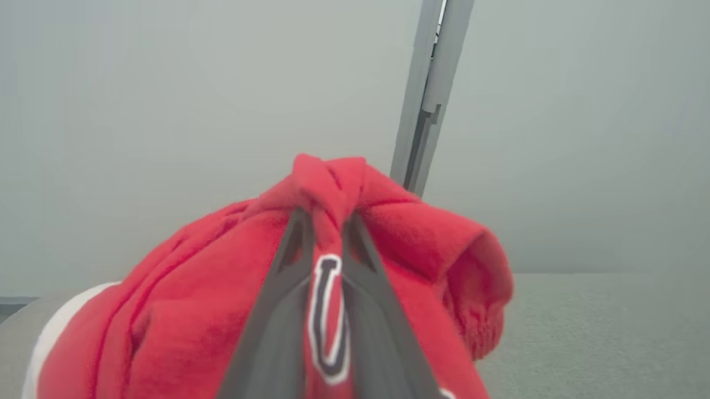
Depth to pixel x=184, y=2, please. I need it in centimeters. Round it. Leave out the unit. 45
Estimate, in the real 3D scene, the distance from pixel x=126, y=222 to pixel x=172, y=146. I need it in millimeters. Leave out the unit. 181
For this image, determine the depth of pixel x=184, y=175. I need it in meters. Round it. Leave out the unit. 0.60
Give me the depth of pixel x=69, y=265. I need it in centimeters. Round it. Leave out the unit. 67
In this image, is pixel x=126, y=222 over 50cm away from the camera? yes
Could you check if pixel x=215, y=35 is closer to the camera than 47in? yes
